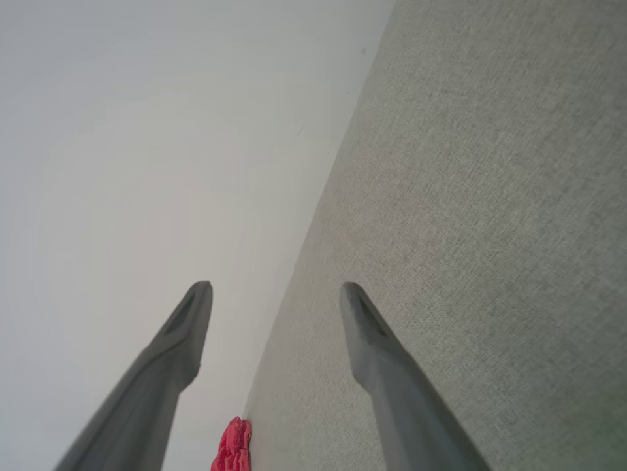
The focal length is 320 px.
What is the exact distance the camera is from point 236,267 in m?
0.694

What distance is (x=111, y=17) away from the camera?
453 millimetres

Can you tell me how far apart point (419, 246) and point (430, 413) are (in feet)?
0.476

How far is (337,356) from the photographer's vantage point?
0.262 m

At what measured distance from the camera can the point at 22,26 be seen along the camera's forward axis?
0.430 meters

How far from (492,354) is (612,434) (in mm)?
47

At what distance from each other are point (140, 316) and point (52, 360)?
0.293 meters

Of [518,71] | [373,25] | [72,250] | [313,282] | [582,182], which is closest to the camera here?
[582,182]

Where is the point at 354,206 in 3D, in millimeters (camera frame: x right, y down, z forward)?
(36, -26, 298)

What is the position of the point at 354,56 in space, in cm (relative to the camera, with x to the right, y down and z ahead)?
(6.3, -28.6, 54.6)

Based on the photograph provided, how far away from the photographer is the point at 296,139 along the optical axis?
0.589m

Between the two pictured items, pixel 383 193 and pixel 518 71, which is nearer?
pixel 518 71

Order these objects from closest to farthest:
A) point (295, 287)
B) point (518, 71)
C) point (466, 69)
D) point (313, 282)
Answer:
point (518, 71), point (466, 69), point (313, 282), point (295, 287)

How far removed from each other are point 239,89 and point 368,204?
0.377 m

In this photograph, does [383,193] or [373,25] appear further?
[373,25]

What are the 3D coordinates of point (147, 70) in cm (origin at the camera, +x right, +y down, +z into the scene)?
(-26.0, -26.1, 49.4)

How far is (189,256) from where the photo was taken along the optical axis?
25.94 inches

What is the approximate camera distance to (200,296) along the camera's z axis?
9.3 centimetres

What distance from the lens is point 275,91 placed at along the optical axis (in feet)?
1.792

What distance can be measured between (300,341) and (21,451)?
4.019ft

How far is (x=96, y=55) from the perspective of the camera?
0.470 meters

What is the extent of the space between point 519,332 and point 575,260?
0.035m

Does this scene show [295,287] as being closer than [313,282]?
No
